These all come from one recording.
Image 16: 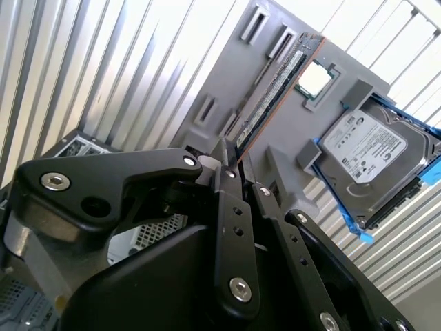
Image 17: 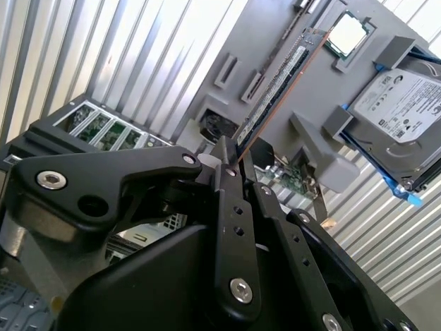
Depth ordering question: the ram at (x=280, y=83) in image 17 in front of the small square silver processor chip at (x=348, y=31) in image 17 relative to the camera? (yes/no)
yes
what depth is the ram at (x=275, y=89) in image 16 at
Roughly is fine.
13 centimetres
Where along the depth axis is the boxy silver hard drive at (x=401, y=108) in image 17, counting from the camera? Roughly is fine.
27 centimetres
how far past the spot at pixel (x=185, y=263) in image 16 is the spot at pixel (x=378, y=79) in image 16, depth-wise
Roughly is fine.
26 centimetres
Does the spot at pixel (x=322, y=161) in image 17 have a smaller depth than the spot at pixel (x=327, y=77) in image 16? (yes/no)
yes
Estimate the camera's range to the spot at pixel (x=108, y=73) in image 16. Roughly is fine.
33 centimetres
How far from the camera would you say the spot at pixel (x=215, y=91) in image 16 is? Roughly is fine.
34 centimetres
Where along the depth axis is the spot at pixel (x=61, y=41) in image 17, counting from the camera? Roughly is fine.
31 centimetres
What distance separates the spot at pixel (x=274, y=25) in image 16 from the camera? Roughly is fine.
30 centimetres
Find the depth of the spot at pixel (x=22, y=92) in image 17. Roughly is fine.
34 centimetres
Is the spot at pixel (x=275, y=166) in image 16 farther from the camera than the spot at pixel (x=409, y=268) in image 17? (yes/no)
no
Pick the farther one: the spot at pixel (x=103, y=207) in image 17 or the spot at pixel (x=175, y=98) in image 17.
the spot at pixel (x=175, y=98) in image 17
